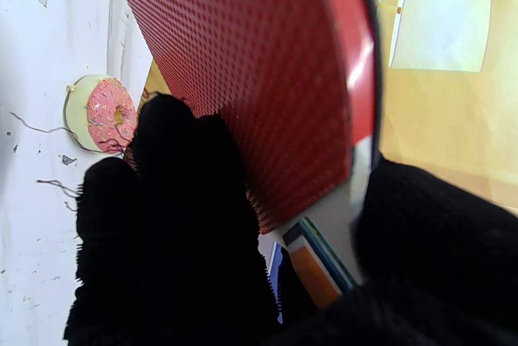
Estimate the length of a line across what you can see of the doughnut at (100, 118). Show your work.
Actual size ≈ 8.1 cm
Edges: (100, 74), (100, 152)
Apparent size = 152 - 74 = 78 px
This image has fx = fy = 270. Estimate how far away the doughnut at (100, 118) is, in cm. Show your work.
Distance from the camera = focal length · actual size / apparent size = 270 · 8.1 / 78 = 28.0 cm
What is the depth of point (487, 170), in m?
0.468
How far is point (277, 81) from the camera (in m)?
0.067
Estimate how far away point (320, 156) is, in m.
0.066
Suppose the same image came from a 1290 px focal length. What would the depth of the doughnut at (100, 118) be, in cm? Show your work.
Distance from the camera = focal length · actual size / apparent size = 1290 · 8.1 / 78 = 134.0 cm
